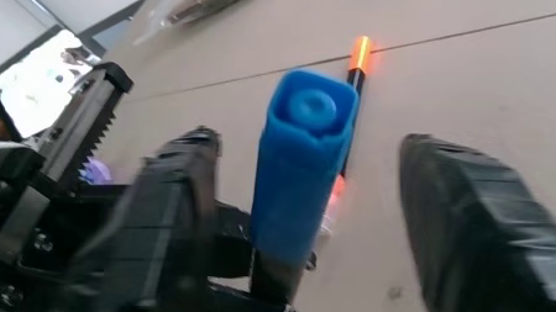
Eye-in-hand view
the blue cap width across:
1.5cm
the blue cap depth (from camera):
8.9cm
